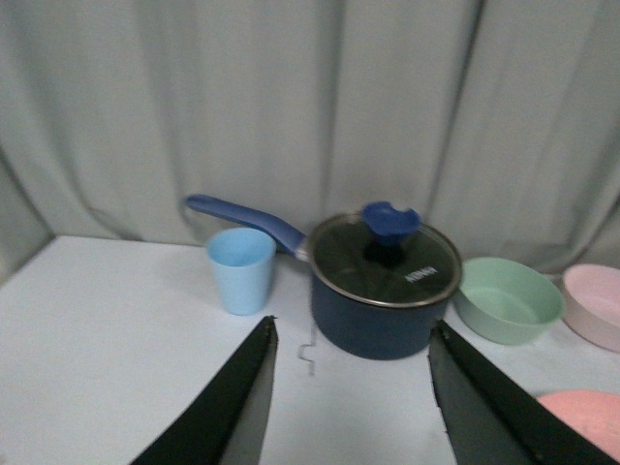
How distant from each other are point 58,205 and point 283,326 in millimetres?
363

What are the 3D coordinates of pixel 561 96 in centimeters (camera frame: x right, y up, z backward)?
(25.1, 14.1, -38.2)

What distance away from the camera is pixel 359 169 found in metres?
0.46

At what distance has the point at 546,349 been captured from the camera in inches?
17.42

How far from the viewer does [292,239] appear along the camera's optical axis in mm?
469

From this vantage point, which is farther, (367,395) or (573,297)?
(573,297)

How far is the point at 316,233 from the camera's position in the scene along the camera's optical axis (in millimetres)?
458

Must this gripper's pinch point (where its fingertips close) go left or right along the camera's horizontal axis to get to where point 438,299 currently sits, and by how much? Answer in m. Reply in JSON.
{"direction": "right", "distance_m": 0.116}

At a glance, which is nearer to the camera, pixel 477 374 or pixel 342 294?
pixel 477 374

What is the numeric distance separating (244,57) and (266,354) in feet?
1.22

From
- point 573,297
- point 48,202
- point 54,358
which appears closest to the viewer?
point 54,358

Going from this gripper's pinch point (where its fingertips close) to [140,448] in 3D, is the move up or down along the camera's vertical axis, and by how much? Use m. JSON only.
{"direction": "down", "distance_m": 0.164}

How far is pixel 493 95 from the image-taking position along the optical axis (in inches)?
15.13

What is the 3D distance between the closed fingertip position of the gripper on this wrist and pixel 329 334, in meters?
0.34

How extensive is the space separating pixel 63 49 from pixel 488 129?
1.501 feet

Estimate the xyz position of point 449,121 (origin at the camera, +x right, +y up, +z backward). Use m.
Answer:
(0.151, 0.126, -0.415)

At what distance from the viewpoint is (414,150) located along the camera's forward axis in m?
0.44

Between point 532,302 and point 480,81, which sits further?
point 532,302

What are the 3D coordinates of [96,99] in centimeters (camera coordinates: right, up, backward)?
(-23.6, 15.4, -42.4)

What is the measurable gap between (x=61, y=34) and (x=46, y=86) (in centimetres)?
6.6

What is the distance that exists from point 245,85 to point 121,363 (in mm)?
323

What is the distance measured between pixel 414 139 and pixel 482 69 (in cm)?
9.5

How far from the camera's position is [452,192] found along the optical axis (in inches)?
18.20

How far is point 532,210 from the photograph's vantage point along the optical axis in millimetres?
484

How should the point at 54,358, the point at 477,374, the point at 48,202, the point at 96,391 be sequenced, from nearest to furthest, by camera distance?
the point at 477,374 → the point at 96,391 → the point at 54,358 → the point at 48,202

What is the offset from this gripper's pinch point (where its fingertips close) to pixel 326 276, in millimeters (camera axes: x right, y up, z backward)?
(9, -18, -294)

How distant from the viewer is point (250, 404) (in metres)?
0.07
